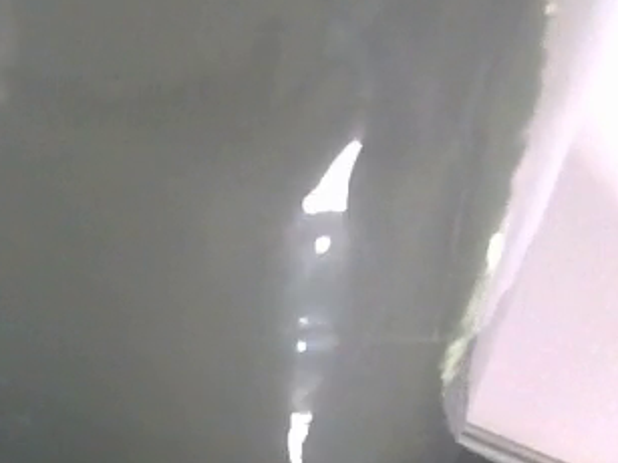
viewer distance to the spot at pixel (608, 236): 71.0 centimeters
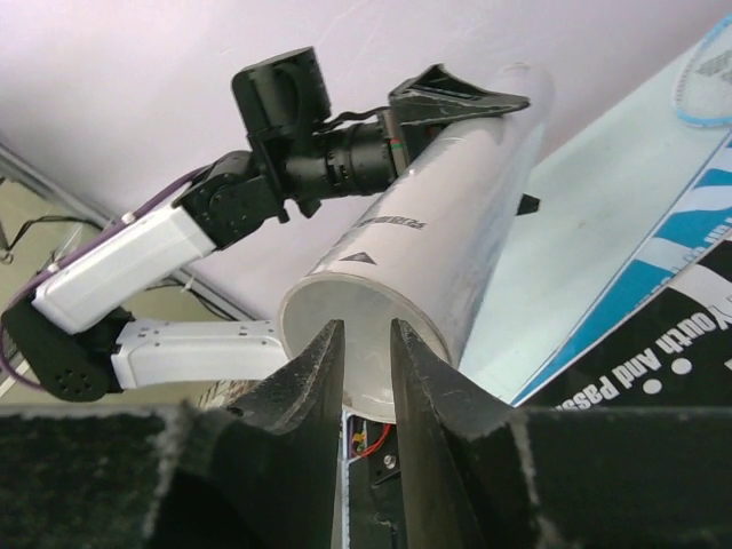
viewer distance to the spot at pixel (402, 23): 59.7 centimeters
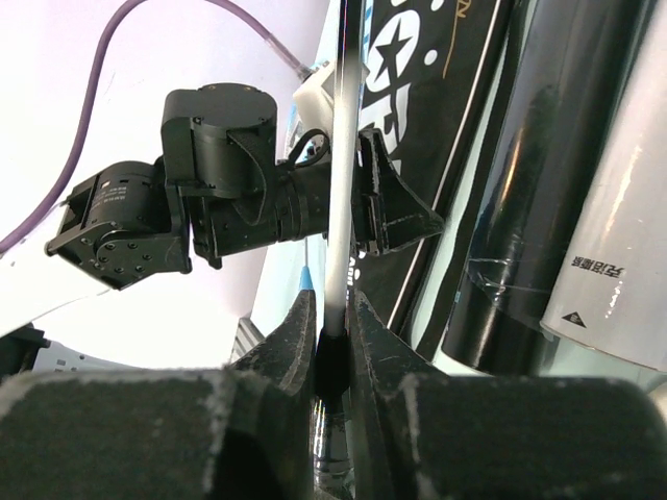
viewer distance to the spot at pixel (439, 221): 36.2 centimeters
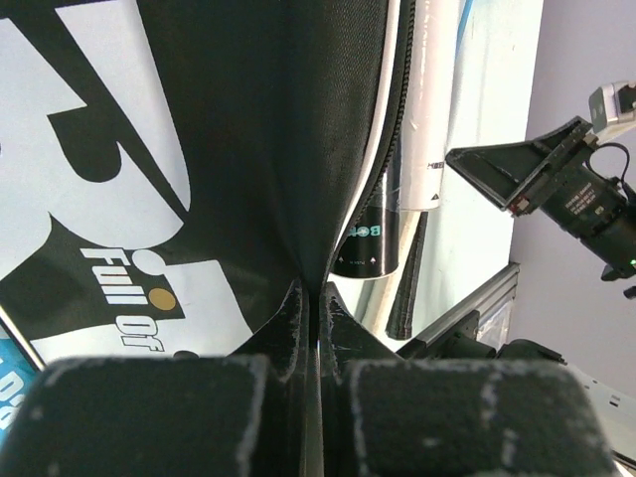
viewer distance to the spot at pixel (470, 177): 39.7 centimeters
